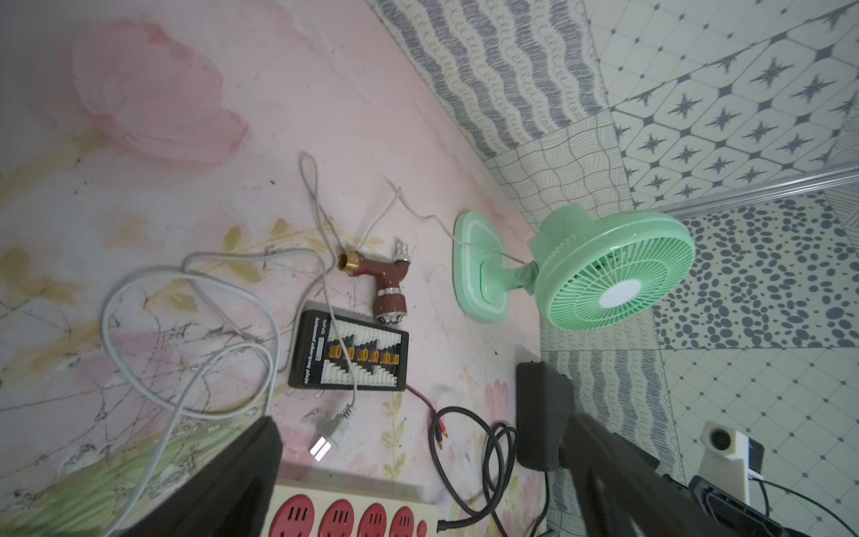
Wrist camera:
Question: For the brown nozzle at [389, 273] to come in line with the fixed gripper, does it have to move right? Yes or no?
Answer: Yes.

Question: quick one: in the image, would the power strip at [308, 511] go down or up to get to the brown nozzle at [389, 273]?
Answer: Up.

Question: With the gripper not moving, is it right or left that the power strip at [308, 511] must go in the image to align with it?
Answer: Right.

